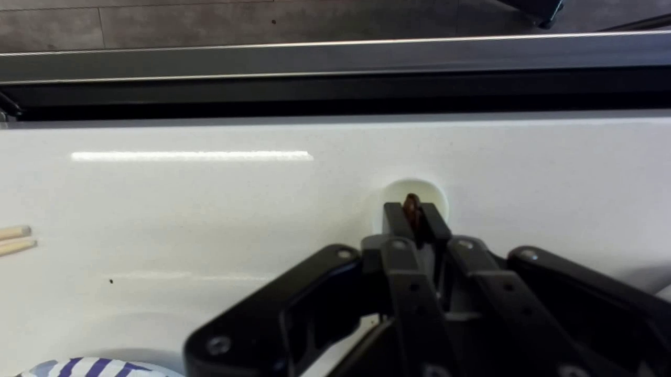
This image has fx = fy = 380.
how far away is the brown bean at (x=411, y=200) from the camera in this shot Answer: Approx. 17.2 cm
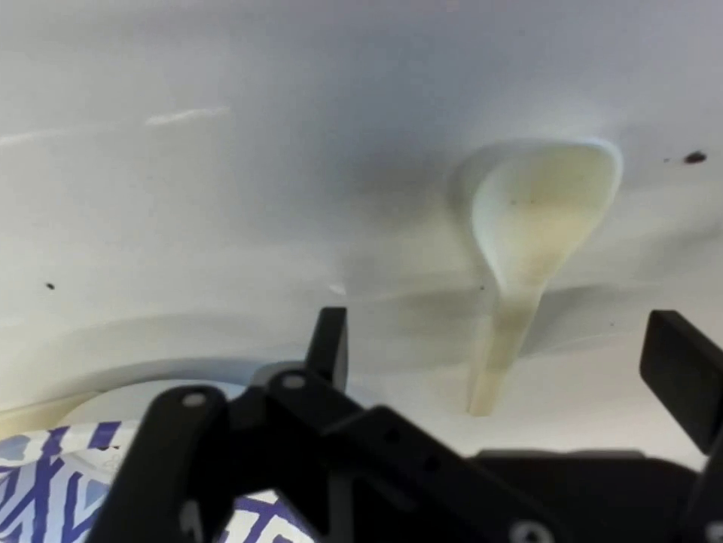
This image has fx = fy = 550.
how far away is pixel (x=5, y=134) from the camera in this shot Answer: Approx. 13.0 cm
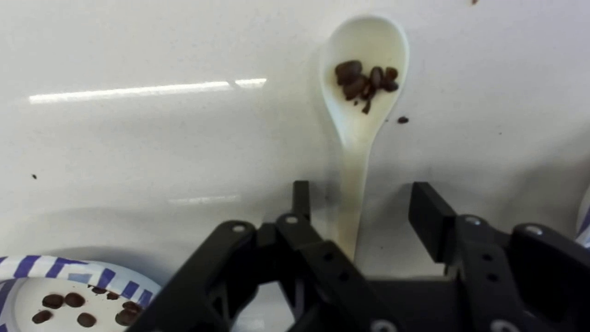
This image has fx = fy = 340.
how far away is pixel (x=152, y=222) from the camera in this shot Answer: Approx. 18.0 cm
